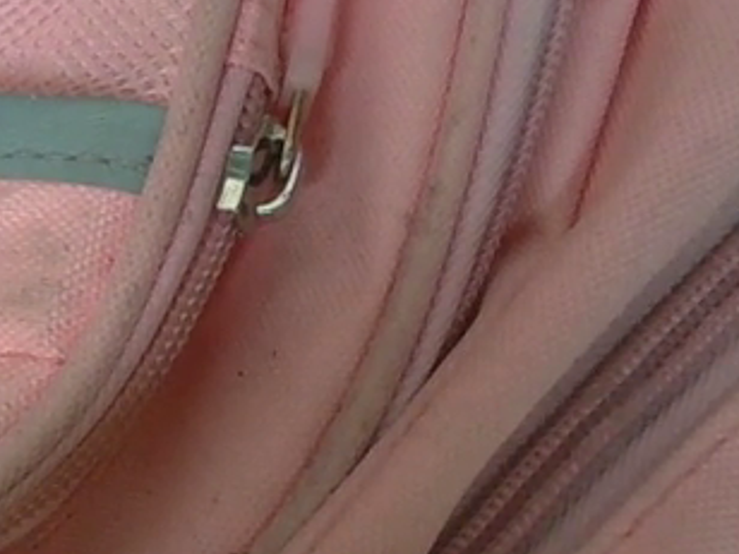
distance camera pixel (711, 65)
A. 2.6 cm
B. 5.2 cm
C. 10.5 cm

C.

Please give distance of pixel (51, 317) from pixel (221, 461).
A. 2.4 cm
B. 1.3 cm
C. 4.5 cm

A.

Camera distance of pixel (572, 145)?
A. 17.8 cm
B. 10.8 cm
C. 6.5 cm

B.

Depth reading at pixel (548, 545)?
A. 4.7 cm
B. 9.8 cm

B.

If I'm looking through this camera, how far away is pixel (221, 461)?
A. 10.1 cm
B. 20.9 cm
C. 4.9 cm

A.

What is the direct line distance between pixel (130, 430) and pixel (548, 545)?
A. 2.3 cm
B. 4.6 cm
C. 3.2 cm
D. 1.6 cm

B.

